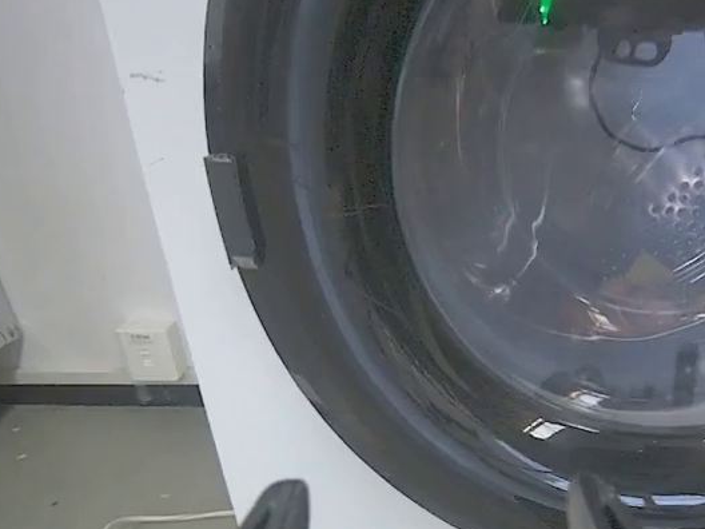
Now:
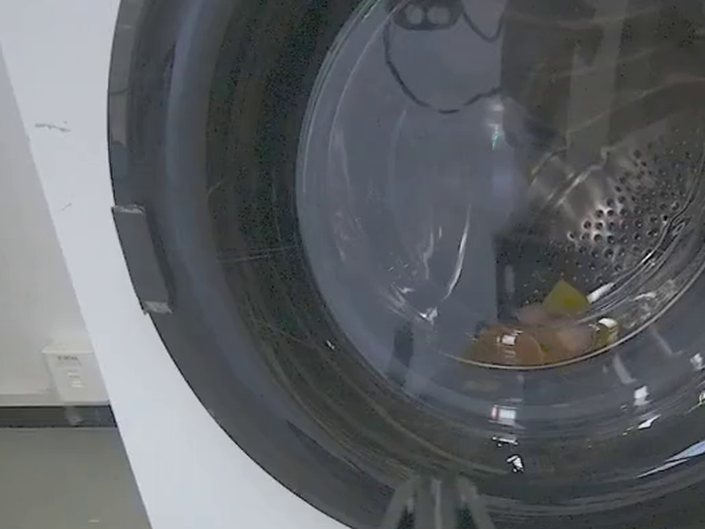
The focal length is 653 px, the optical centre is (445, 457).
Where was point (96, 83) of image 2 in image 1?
[191, 28]
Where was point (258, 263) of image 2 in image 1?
[349, 217]
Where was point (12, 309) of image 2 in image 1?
[88, 288]
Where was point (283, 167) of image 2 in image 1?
[377, 116]
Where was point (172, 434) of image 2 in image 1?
[254, 399]
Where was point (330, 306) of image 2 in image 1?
[419, 265]
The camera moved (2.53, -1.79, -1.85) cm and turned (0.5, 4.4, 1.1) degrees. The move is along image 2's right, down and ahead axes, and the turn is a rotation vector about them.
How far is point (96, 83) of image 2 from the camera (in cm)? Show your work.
Match in image 1: (191, 28)
Lens distortion: too large to triangulate
Estimated depth ≈ 35.0 cm
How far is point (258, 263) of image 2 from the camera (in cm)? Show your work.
Match in image 1: (349, 217)
Lens distortion: small
Corrected for the turn = (349, 217) rotated by (-0.5, -4.4, -1.1) degrees = (293, 222)
Disparity in y = 222 − 263 = -41 px
Pixels from centre = 222 − 457 = -235 px
Depth = (focal length × move down − pixels from centre × move ahead) ÷ disparity = (653 × (-1.79) − (-235) × (-1.85)) ÷ (-41) = (-1168.87 − 434.75) ÷ (-41) = -1603.62 ÷ (-41) = 39.1 cm
